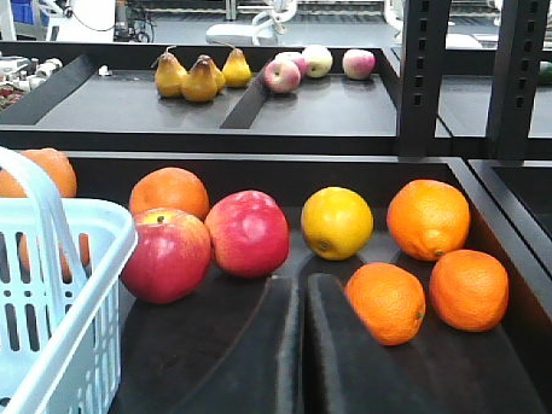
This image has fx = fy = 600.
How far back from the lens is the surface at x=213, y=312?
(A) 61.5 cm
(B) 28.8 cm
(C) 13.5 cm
A
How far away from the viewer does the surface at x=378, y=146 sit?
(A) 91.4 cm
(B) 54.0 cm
A
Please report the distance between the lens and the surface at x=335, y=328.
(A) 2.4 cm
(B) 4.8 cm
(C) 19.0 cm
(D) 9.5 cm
D
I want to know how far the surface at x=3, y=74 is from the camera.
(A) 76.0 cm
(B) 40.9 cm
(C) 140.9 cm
C
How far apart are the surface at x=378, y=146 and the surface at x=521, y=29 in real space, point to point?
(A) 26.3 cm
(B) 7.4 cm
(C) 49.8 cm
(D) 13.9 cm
A
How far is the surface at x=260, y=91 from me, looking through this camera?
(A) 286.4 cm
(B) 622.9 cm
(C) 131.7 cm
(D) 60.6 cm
C
